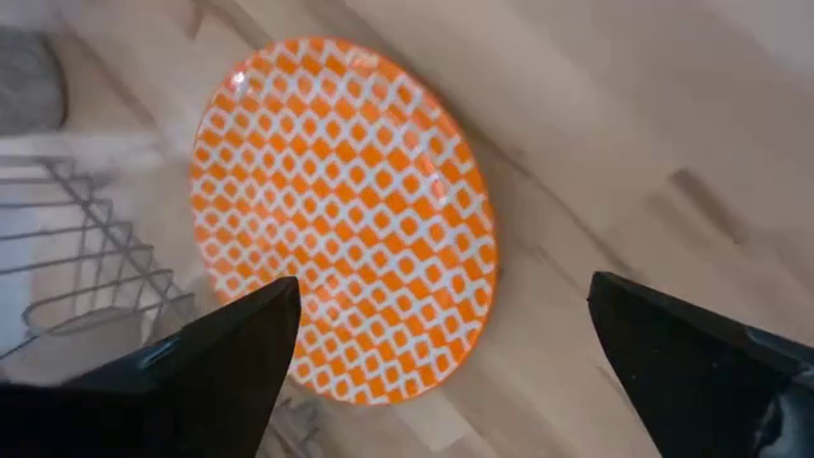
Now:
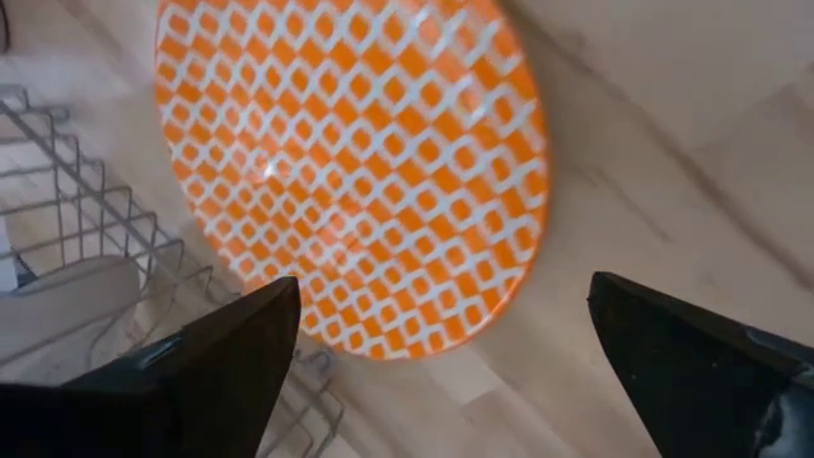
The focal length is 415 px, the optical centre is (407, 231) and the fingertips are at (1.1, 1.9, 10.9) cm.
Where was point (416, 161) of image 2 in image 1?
[398, 234]
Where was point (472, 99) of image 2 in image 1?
[441, 189]
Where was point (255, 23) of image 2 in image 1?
[278, 123]
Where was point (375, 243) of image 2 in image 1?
[363, 301]
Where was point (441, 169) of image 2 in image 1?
[418, 241]
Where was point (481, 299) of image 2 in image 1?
[448, 349]
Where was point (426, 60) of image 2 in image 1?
[407, 159]
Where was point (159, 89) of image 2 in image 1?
[194, 168]
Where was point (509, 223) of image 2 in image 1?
[469, 285]
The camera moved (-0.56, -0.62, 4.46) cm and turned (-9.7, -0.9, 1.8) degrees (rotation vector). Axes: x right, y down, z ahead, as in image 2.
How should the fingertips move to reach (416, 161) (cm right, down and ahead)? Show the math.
Same point in image 1: (398, 234)
Lens distortion: small, but the point shifts too little to triangulate reliably
Estimated depth ≈ 18.5 cm
Right of the camera = (x - centre x) × depth / focal length = (416 - 407) × 18.5 / 415 = 0.4 cm
Down from the camera = (y - centre y) × depth / focal length = (161 - 231) × 18.5 / 415 = -3.1 cm
From the fingertips = (right, down, depth) - fingertips = (0.4, -3.1, 18.5) - (1.1, 1.9, 10.9) = (-0.7, -5.0, 7.6) cm
Would closing now pinch that exact spot? no
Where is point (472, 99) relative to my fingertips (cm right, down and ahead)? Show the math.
Same point in image 1: (441, 189)
Lens distortion: small
Without the rotation = (441, 189) rotated by (9.7, 0.9, -1.8) degrees = (446, 115)
Disparity in x = 446 - 472 = -26 px
Pixels from centre = 446 - 407 = 39 px
Depth = (focal length × move right - pixels from centre × move ahead) / disparity = (415 × (-0.56) - 39 × 4.46) / (-26) = (-232.4 - 173.94) / (-26) = -406.34 / (-26) = 15.6 cm
Right of the camera = (x - centre x) × depth / focal length = (472 - 407) × 15.6 / 415 = 2.4 cm
Down from the camera = (y - centre y) × depth / focal length = (99 - 231) × 15.6 / 415 = -5.0 cm
From the fingertips = (right, down, depth) - fingertips = (2.4, -5.0, 15.6) - (1.1, 1.9, 10.9) = (1.3, -6.9, 4.7) cm
Would closing now pinch that exact spot? no
